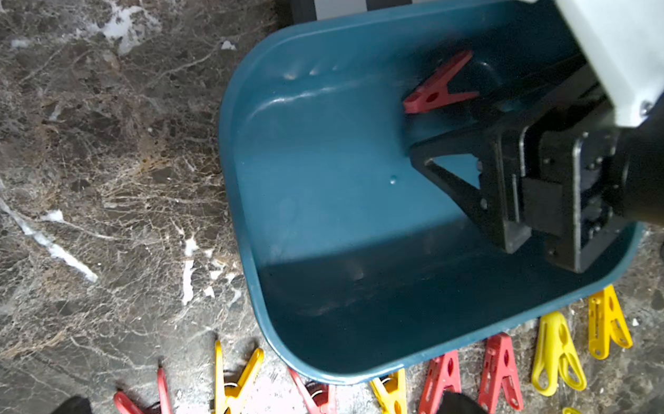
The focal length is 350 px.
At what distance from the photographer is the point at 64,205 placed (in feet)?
0.585

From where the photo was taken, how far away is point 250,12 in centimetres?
22.3

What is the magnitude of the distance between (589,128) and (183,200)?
0.640 ft

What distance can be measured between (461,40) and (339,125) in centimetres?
9.0

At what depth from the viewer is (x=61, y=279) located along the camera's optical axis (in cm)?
17.8

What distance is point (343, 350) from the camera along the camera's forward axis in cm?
19.7

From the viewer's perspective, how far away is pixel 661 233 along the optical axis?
372 mm

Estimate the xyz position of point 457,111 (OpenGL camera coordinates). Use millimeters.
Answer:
(86, 65, -280)

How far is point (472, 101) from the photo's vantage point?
11.12 inches

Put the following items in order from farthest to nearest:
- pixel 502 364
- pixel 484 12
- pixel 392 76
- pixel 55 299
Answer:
pixel 502 364
pixel 392 76
pixel 484 12
pixel 55 299

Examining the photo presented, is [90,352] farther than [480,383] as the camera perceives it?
No

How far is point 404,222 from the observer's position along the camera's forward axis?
0.264 meters

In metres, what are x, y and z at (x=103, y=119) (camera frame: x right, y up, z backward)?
(-0.135, 0.049, -0.187)

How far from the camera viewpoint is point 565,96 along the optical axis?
180 mm

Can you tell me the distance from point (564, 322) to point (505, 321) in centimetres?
12.9

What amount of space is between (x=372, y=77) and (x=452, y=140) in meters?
0.073

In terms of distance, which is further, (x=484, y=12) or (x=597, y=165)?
(x=484, y=12)

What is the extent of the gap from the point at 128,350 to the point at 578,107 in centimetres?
25.3

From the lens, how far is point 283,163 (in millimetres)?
228

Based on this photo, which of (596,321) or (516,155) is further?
(596,321)

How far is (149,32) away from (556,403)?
39.7cm

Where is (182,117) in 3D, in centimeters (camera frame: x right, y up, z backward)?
(-9.3, 5.2, -20.6)

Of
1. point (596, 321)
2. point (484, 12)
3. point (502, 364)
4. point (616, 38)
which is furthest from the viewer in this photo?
point (596, 321)
